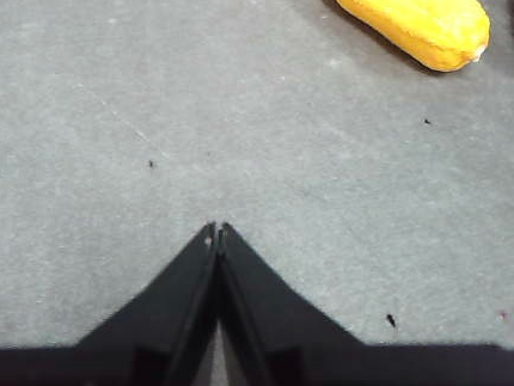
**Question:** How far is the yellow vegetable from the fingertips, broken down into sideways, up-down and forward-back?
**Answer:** Right: 11.6 centimetres / up: 2.7 centimetres / forward: 19.2 centimetres.

